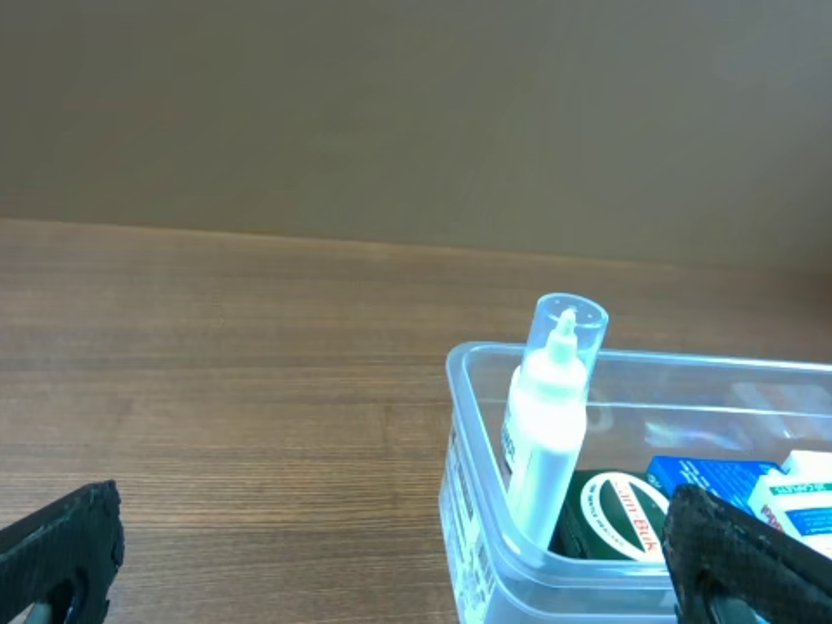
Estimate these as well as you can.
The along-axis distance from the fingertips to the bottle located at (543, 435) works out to 115 millimeters.
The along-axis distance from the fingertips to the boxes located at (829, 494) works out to 134 millimeters.
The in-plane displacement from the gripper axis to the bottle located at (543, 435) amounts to 61 millimeters right and 75 millimeters down.
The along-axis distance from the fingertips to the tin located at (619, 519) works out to 138 millimeters.
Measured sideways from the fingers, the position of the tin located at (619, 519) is 113 millimeters right.
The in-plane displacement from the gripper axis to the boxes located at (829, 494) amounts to 210 millimeters right and 126 millimeters down.
